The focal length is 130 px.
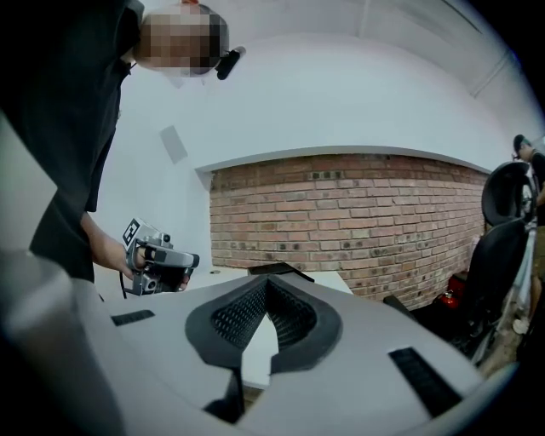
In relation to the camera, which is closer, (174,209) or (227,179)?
(174,209)

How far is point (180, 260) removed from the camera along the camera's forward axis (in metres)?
0.18

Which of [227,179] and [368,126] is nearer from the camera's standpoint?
[368,126]

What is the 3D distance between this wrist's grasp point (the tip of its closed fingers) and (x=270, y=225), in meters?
0.67

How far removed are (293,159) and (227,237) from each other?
2.190 ft

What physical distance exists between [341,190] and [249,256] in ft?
2.30

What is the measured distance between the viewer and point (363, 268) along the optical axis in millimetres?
644

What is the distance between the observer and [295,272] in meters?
0.56

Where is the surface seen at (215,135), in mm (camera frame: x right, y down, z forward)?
(-365, -528, 720)

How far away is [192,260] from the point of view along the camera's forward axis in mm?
196

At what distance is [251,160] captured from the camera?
742 mm

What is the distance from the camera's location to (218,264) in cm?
84.5

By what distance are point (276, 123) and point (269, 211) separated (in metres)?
0.53

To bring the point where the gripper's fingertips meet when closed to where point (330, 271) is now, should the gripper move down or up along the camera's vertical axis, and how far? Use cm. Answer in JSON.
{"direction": "down", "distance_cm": 26.9}

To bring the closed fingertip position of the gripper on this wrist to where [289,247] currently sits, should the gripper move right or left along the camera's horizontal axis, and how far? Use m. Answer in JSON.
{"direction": "right", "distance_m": 0.110}

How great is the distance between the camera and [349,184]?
2.273ft

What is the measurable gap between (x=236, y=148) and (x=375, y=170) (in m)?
0.87

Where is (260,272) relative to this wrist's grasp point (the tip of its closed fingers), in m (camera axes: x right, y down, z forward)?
(-0.045, 0.196, 0.434)

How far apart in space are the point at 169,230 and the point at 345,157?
1109 mm

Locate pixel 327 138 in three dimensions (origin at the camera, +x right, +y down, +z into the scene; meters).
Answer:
(0.297, -0.419, 0.594)

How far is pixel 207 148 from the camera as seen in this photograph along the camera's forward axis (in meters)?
0.73

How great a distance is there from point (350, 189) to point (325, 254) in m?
0.41

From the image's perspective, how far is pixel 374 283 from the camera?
24.40 inches

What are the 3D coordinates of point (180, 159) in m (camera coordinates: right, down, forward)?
(-0.590, -0.371, 0.694)
